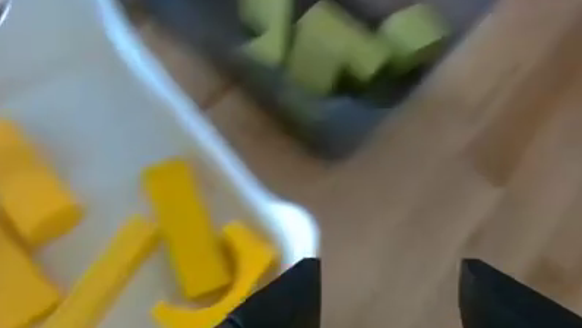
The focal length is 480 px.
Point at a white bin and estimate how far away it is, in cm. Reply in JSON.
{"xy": [56, 71], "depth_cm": 27.3}
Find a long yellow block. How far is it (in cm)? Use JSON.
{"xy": [196, 255], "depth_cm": 24.8}
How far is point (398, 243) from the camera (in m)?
0.30
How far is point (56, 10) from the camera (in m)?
0.24
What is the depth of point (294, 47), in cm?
29.2
